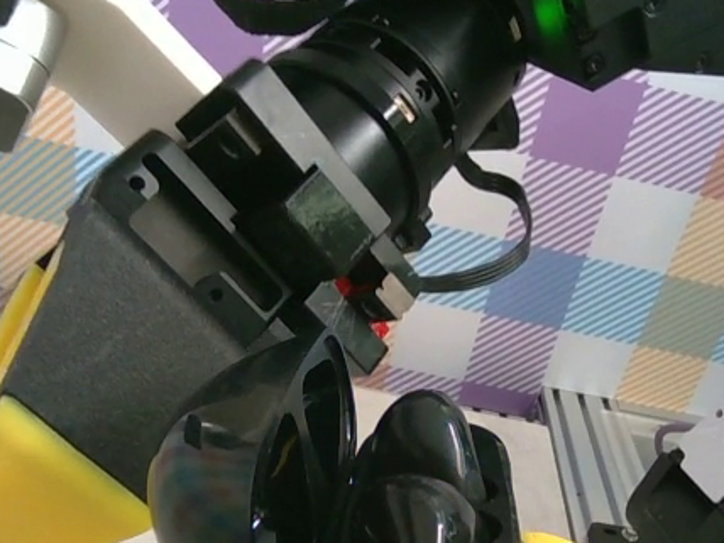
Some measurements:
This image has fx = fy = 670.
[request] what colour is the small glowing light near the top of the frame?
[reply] The glowing light is green.
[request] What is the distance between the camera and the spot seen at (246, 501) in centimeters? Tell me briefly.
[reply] Roughly 5.5 centimetres.
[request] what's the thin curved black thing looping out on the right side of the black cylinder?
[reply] a cable
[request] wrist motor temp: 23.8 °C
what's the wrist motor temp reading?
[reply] 23.8 °C
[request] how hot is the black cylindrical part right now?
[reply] can't tell from a photo
